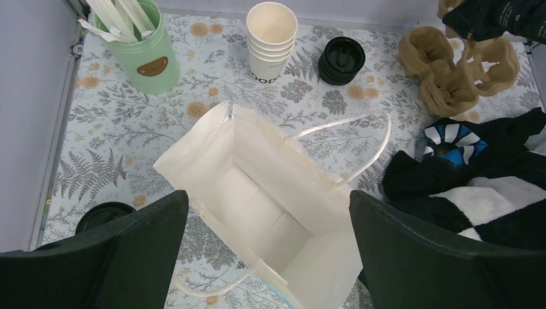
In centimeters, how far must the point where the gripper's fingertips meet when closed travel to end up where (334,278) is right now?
19.7

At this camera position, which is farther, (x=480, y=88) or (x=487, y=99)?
(x=487, y=99)

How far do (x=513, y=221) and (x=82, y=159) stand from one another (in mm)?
740

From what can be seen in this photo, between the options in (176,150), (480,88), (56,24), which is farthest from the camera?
(56,24)

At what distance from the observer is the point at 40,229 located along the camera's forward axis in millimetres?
522

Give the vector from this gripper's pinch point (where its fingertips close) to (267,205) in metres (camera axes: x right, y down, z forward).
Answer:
(-0.011, 0.075, 0.392)

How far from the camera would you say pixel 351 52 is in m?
0.606

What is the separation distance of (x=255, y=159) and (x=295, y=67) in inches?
12.08

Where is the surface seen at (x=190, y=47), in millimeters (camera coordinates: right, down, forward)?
(-189, -248, 619)

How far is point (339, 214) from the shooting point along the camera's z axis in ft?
1.140

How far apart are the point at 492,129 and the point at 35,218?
969mm

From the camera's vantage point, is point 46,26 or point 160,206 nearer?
point 160,206

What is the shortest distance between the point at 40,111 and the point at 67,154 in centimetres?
10.2

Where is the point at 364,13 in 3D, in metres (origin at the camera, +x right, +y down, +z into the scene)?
(0.223, -0.356, 0.681)

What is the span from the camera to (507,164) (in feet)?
1.788

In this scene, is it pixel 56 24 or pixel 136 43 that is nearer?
pixel 136 43

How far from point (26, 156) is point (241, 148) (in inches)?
15.93

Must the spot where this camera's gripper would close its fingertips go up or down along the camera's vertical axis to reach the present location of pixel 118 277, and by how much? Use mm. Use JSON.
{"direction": "down", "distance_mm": 17}

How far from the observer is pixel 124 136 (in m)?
0.543

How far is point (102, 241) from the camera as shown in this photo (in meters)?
0.077

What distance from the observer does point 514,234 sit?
0.406 m

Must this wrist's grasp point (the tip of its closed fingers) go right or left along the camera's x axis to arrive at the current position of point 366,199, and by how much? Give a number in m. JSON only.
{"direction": "right", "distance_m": 0.045}

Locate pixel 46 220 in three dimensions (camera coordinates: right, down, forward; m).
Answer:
(-0.406, 0.112, 0.486)

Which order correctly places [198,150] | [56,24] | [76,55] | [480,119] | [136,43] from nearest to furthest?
[198,150], [136,43], [56,24], [76,55], [480,119]

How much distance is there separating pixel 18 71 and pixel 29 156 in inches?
5.92

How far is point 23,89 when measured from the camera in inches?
19.16

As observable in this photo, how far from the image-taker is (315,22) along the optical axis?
683 mm
